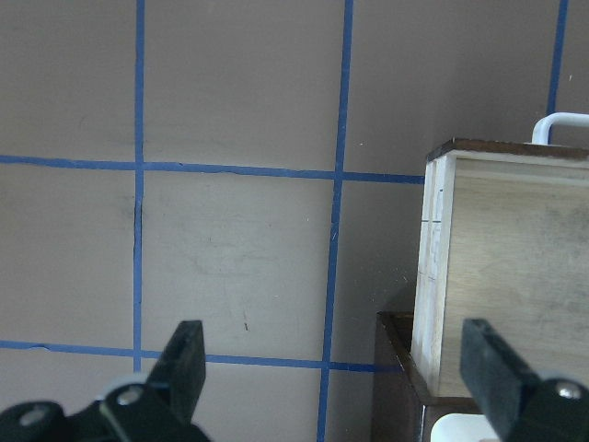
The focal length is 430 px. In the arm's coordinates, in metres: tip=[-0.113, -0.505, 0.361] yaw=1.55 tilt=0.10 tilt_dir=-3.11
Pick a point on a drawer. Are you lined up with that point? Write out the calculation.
Drawer: pixel (515, 276)
Where the gripper would land: (320, 220)
Offset right in the image ~ 0.180 m
Offset up in the image ~ -0.041 m
Image right, in the arm's axes = (cos(yaw), sin(yaw)) = (cos(1.55), sin(1.55)) = (0.021, 1.000)
Image up, in the arm's axes = (-sin(yaw), cos(yaw)) = (-1.000, 0.021)
Move = offset right * image right + offset up * image up = 0.180 * (0.021, 1.000) + (-0.041) * (-1.000, 0.021) = (0.045, 0.179) m
New position = tip + move = (-0.113, -0.505) + (0.045, 0.179) = (-0.068, -0.326) m
Length of the move = sqrt(0.045**2 + 0.179**2) = 0.185 m
Lined up (within 0.02 m)? 0.185 >= 0.02, so no
